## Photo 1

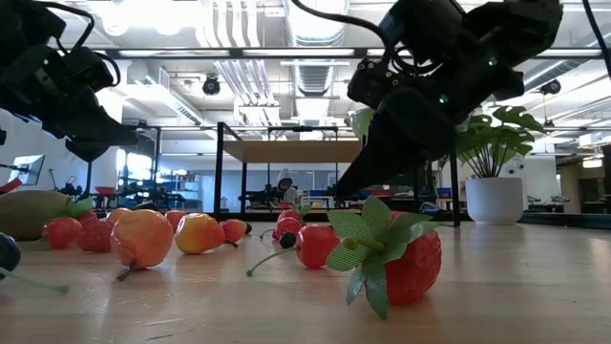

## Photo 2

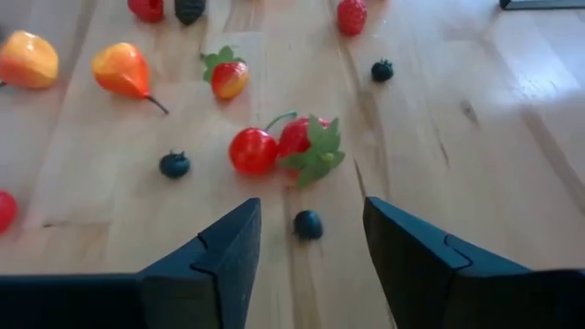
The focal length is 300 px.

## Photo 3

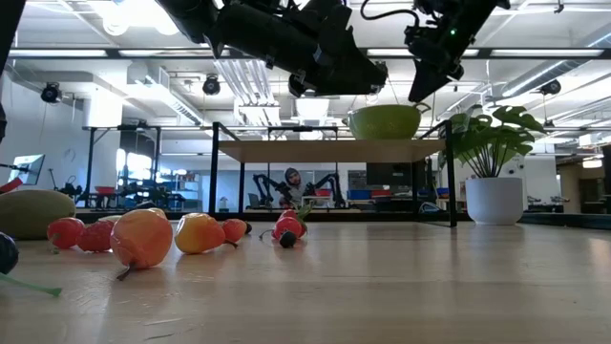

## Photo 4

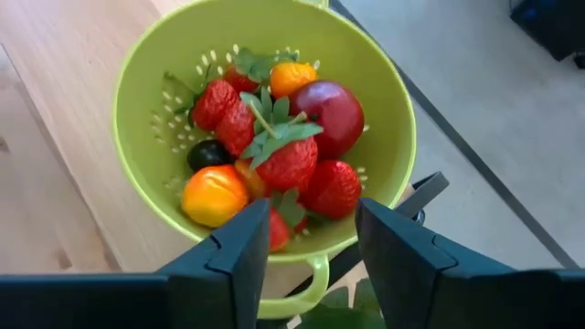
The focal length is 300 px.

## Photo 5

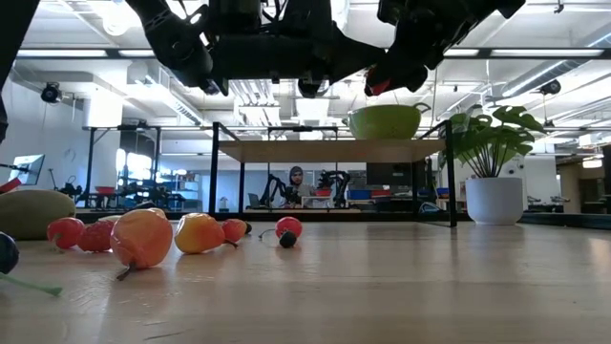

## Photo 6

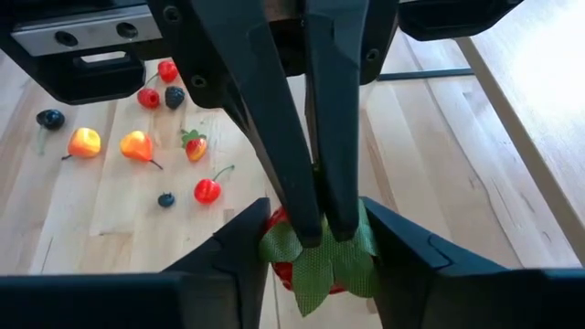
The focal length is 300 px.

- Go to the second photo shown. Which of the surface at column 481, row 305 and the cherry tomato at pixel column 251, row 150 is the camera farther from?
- the cherry tomato at pixel column 251, row 150
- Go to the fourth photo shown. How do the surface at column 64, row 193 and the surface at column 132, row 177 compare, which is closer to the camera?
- the surface at column 132, row 177
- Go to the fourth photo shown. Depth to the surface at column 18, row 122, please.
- 32.5 centimetres
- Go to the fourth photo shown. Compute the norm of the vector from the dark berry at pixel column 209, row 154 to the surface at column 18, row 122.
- 30.1 centimetres
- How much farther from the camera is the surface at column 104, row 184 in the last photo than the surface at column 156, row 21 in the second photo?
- 9.0 centimetres
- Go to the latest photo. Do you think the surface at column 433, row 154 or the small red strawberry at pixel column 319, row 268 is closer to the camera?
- the small red strawberry at pixel column 319, row 268
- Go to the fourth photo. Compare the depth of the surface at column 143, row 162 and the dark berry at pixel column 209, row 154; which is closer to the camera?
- the surface at column 143, row 162
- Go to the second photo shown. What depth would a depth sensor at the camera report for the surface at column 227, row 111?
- 18.4 centimetres
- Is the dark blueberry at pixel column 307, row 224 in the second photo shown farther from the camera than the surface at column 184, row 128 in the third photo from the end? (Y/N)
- N
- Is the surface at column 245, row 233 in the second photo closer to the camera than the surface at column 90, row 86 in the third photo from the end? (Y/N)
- Y
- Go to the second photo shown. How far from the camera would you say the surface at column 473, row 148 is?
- 17.8 centimetres
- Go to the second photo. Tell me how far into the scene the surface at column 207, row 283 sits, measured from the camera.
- 5.4 centimetres
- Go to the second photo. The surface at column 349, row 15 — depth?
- 21.5 centimetres
